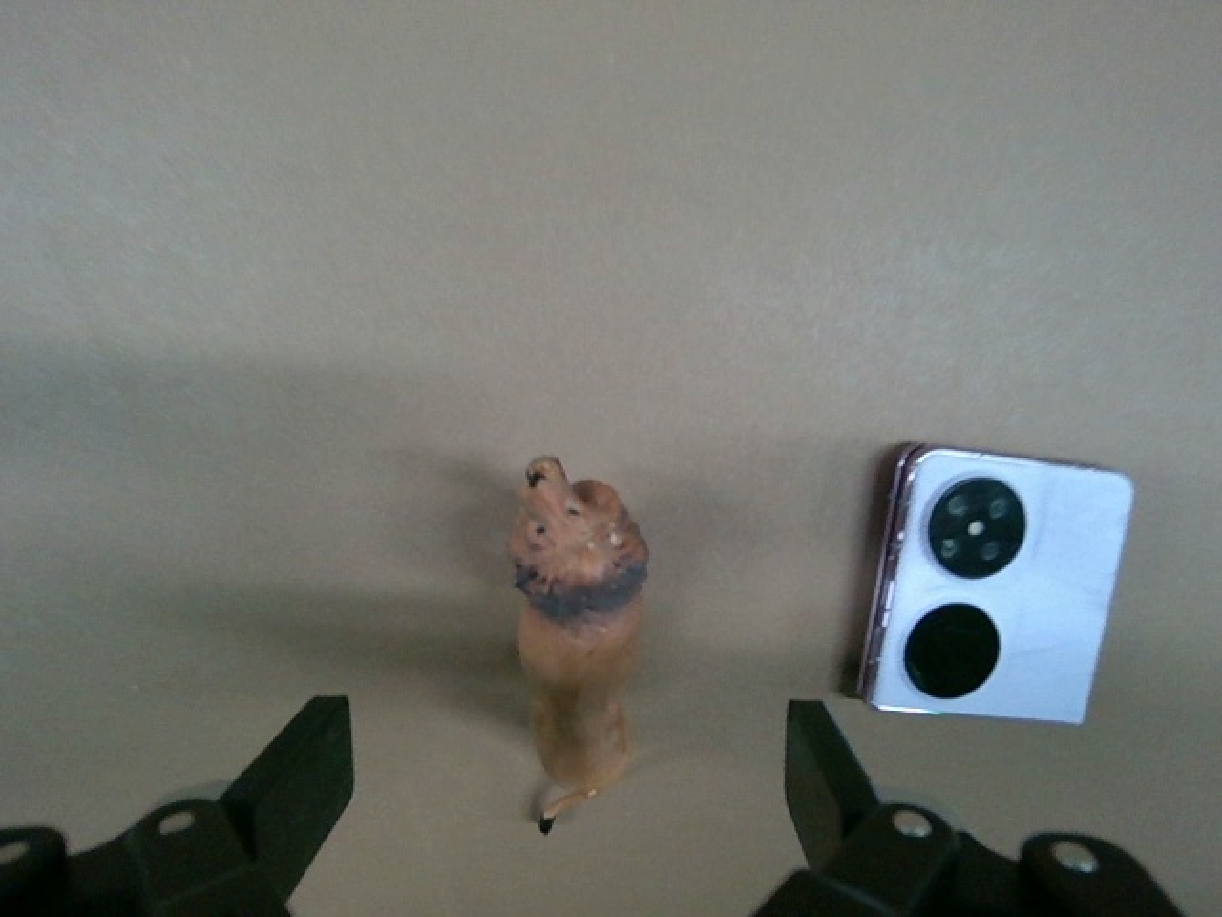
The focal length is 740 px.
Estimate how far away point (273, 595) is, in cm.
22.4
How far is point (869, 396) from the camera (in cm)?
22.9
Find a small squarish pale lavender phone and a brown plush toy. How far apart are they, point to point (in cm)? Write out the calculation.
Small squarish pale lavender phone: pixel (1003, 545), depth ≈ 22.3 cm
Brown plush toy: pixel (579, 553), depth ≈ 15.7 cm
Gap in the image plane ≈ 12.5 cm
Depth gap = 22.3 - 15.7 = 6.6 cm
Straight-line distance = √(gap in the image plane² + depth gap²) = √(12.5² + 6.6²) = 14.1 cm
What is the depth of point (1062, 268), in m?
0.228
